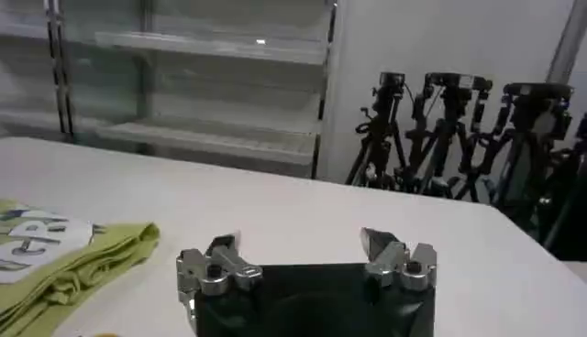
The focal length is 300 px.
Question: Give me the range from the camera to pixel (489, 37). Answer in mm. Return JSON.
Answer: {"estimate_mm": 1449}

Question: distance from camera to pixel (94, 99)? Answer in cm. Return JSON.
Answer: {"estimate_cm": 125.8}

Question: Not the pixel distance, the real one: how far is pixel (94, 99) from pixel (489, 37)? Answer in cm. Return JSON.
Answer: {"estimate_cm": 181.7}

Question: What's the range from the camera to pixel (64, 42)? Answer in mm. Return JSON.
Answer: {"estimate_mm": 1083}

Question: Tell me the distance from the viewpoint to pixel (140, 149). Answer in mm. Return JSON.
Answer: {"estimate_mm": 1599}

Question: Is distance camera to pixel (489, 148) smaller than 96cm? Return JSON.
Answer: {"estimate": false}

